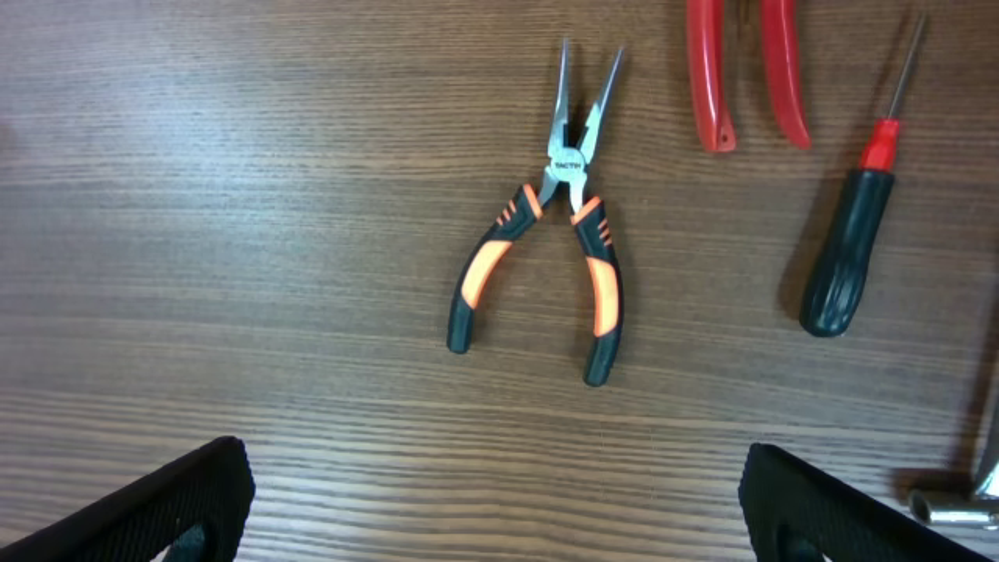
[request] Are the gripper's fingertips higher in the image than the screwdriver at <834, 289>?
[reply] Nope.
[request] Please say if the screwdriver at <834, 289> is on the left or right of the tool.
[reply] right
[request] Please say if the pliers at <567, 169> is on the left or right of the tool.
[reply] right
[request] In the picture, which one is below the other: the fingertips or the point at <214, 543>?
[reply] The point at <214, 543>.
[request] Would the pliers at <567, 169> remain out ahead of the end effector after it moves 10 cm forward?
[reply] Yep.
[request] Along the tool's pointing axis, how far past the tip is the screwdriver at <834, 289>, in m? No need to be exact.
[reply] 0.13
